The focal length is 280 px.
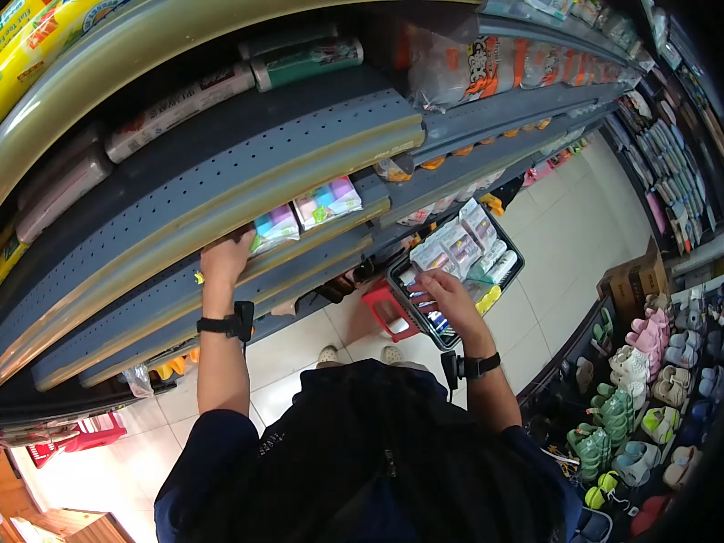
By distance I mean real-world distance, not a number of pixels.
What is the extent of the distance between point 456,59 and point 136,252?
0.56 meters

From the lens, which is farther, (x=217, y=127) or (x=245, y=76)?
(x=217, y=127)

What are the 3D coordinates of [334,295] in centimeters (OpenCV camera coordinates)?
(-13.4, 11.7, 135.9)

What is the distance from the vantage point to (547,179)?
1.79 metres

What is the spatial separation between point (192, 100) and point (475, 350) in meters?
0.59

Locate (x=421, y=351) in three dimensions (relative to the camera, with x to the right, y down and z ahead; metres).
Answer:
(0.335, 0.440, 1.470)

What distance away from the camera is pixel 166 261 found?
280mm

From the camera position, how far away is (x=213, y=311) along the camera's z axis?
0.37m

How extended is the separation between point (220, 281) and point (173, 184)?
16.3 cm

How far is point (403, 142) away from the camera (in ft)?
1.16

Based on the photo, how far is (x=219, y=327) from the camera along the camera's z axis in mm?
377

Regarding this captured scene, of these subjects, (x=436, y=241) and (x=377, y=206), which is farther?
(x=436, y=241)

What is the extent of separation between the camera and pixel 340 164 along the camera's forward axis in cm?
33.0

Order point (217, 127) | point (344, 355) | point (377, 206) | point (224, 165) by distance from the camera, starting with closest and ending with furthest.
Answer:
point (224, 165)
point (217, 127)
point (377, 206)
point (344, 355)

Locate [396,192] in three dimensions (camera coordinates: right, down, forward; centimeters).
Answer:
(10.0, -22.3, 76.8)

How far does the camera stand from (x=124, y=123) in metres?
0.24

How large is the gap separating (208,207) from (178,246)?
64 millimetres

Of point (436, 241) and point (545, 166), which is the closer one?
point (436, 241)

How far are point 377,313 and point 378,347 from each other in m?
0.21

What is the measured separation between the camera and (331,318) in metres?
1.50

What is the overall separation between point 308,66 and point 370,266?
3.392 ft

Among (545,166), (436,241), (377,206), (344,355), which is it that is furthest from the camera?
(545,166)

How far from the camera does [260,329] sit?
51.56 inches
